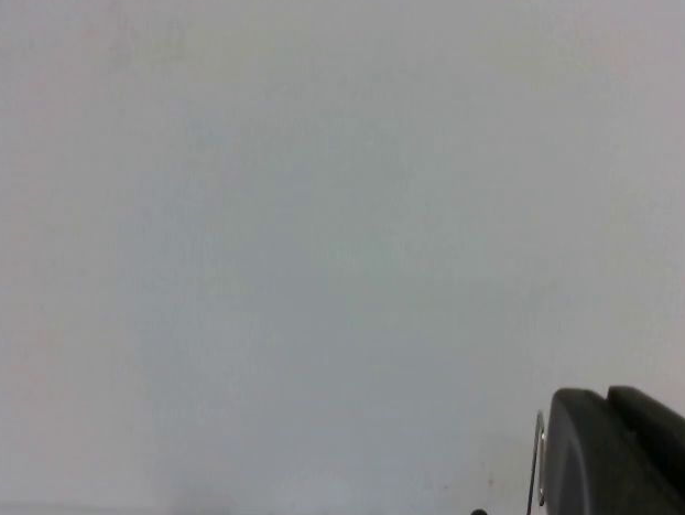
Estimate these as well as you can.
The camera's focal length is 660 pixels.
Could you tell me how far apart the point at (334, 441) and the point at (10, 200) really are? Reply in plain English.
Roughly 341 mm.

Camera distance of the point at (137, 251)? Reply in plain English.
550 mm, roughly.

Estimate the distance that separates the point at (676, 142) and the point at (29, 199). Reply in plain English.
About 523 mm, straight-line.

So is the point at (29, 199) further from the camera than 1000 mm, would you say? Answer yes or no.
no

What's the camera depth reading for the point at (349, 314)? Reply in plain English.
572 mm, roughly.

What's the range from the camera to the point at (676, 142)? Reply in plain English.
Approximately 548 mm.

The point at (10, 200) is how far from the camera? Reply in plain English.
That's 535 mm.

